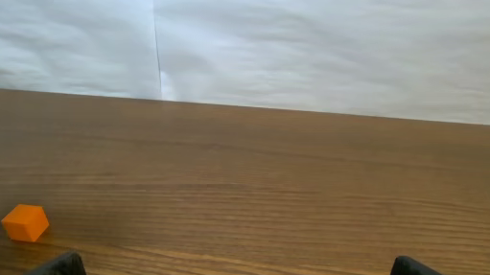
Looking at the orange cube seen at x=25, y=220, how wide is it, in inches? 1.6 inches or so.
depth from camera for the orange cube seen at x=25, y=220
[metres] 0.312 metres.
